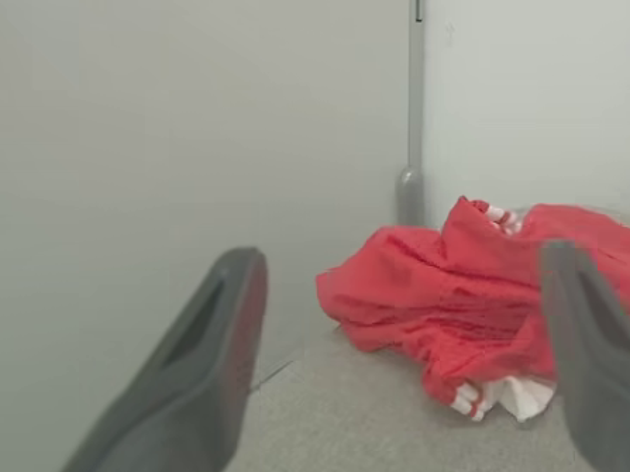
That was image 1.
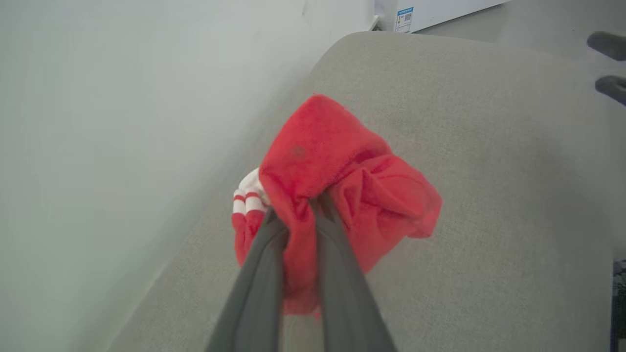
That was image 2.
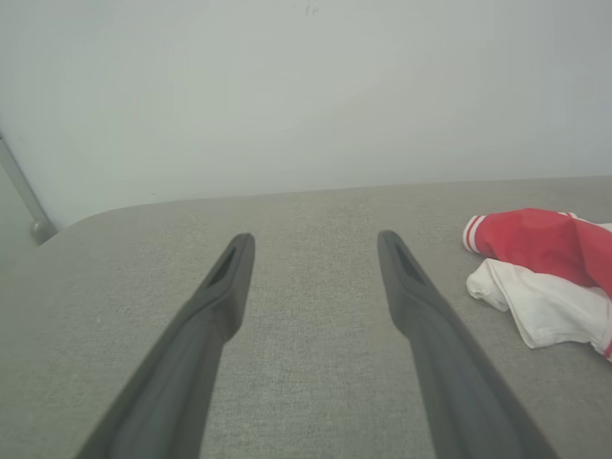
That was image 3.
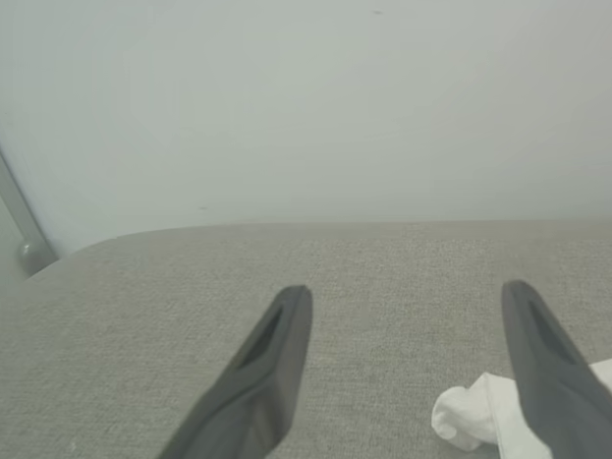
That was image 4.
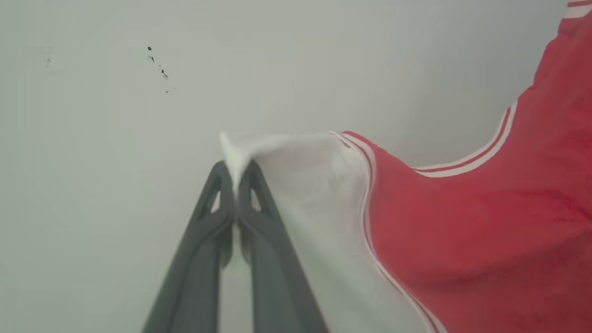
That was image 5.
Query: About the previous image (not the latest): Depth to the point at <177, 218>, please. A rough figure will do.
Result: I'd estimate 726 mm.
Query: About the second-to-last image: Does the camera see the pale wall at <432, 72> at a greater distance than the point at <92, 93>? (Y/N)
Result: N.
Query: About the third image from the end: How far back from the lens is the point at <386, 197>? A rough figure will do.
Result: It's roughly 433 mm from the lens.
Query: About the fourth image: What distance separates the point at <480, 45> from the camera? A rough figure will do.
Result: Close to 499 mm.
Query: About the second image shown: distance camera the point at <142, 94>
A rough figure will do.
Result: It's 382 mm away.
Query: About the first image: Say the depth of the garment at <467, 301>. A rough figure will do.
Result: I'd estimate 330 mm.
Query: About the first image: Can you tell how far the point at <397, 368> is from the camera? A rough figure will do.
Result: I'd estimate 361 mm.
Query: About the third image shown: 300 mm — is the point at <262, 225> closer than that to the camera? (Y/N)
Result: N.
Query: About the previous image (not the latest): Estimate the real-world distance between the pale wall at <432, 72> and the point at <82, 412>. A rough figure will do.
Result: It's about 449 mm.
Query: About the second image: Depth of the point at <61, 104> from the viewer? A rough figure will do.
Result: About 300 mm from the camera.
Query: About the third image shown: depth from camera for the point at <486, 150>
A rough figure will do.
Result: I'd estimate 612 mm.
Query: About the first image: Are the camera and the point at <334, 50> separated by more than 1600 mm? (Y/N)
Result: N.
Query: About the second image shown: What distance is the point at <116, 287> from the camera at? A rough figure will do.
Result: Roughly 435 mm.
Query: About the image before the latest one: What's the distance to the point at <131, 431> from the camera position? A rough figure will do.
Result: About 257 mm.
